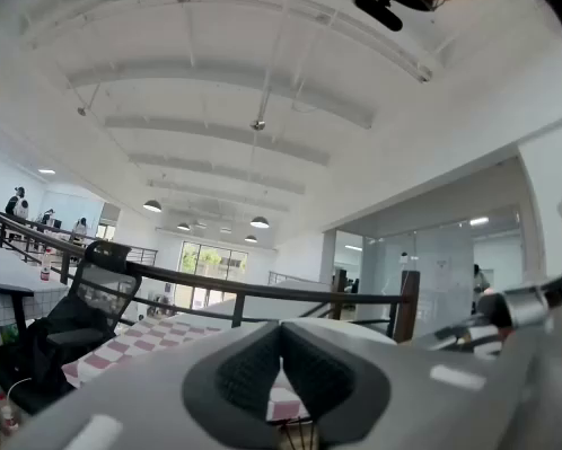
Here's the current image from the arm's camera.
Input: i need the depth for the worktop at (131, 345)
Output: I'd say 17.2in.
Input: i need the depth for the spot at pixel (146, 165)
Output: I'd say 161.8in.
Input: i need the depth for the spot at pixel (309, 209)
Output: I'd say 179.9in.
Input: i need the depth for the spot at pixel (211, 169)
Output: I'd say 172.4in.
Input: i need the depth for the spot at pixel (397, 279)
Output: I'd say 139.3in.
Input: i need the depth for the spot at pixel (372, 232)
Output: I'd say 159.0in.
